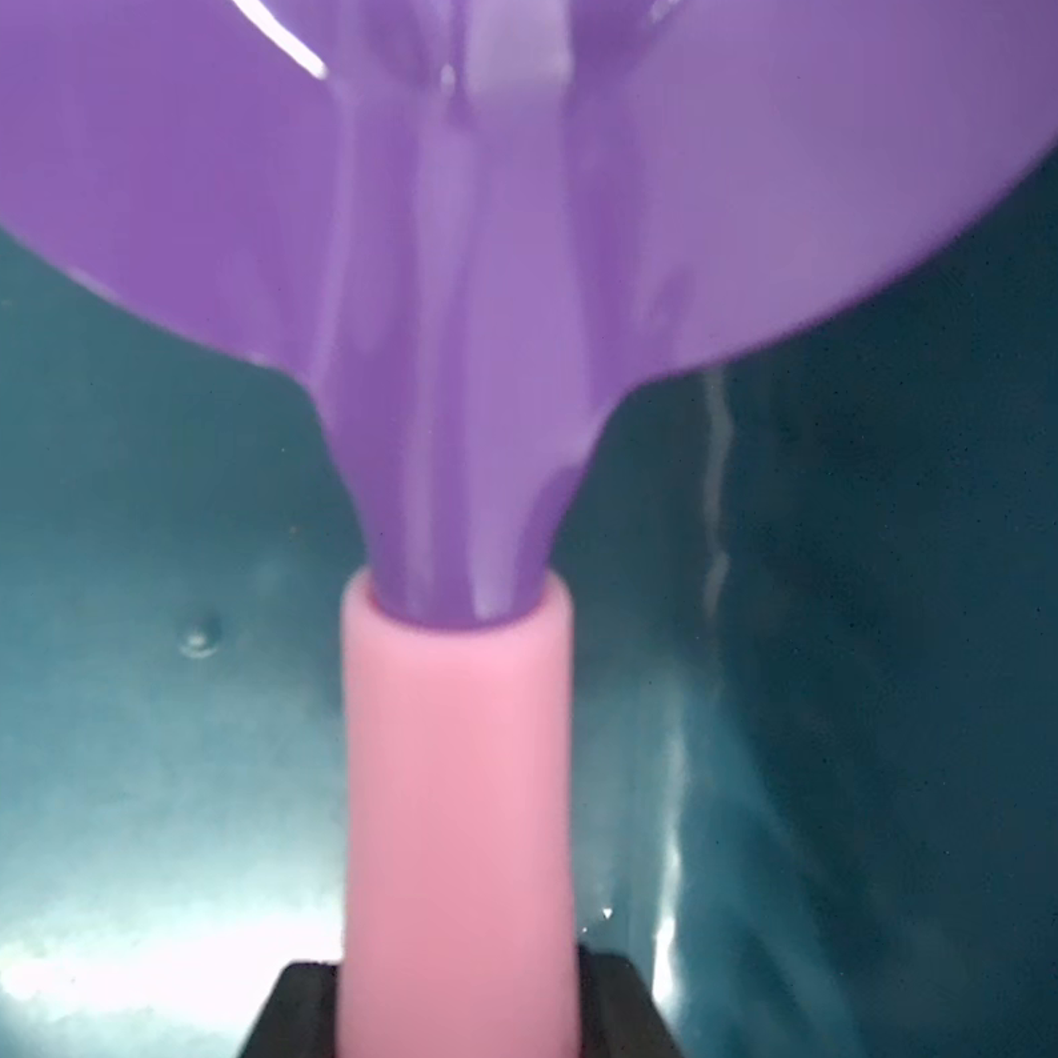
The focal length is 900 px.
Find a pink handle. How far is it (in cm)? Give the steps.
Position in the image: (460, 969)
Opposite edges: (345, 936), (574, 936)
Apparent span = 574 - 345 = 229 px
True span: about 1.9 cm
Distance from the camera = focal length * true span / apparent span = 900 * 1.9 / 229 = 7.5 cm
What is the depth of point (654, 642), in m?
0.126
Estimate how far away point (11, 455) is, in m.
0.115
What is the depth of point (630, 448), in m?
0.121
